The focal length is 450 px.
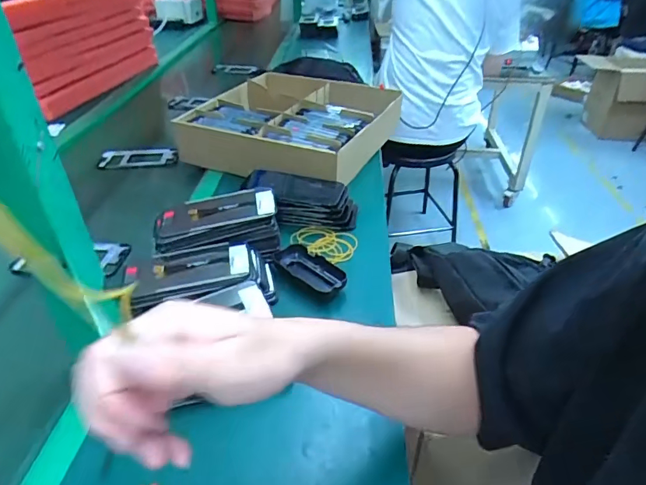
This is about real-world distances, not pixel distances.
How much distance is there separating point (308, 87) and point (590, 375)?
0.991 m

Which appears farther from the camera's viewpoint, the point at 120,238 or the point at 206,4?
the point at 206,4

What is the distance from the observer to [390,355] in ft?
1.101

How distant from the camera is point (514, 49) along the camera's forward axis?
1.857m

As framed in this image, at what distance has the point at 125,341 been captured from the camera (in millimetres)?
222

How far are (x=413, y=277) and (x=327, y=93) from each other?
56.0 centimetres

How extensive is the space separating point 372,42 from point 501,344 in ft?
6.479

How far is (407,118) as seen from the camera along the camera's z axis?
1.489 metres

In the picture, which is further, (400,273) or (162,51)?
(162,51)

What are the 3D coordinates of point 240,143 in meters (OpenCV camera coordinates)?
(-0.152, -0.183, 0.838)

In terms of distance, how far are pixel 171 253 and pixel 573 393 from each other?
47.7 cm

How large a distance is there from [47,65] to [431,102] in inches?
44.67

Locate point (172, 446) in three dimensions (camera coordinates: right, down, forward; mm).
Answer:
(-86, 117, 260)

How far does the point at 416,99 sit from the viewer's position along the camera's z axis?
1.448 m

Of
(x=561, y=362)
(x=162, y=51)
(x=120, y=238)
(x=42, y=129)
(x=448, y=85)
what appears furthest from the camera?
(x=162, y=51)

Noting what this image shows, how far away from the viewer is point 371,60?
2.004 m

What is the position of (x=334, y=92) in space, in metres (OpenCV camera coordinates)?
(0.028, -0.352, 1.064)

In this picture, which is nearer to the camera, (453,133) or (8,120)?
(8,120)

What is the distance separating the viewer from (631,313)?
274 mm

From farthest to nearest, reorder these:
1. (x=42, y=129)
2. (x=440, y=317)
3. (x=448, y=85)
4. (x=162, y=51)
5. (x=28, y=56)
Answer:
(x=162, y=51) → (x=448, y=85) → (x=28, y=56) → (x=440, y=317) → (x=42, y=129)

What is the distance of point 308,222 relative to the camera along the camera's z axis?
728 millimetres

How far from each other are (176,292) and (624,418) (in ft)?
1.488

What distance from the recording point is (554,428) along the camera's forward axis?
320 millimetres
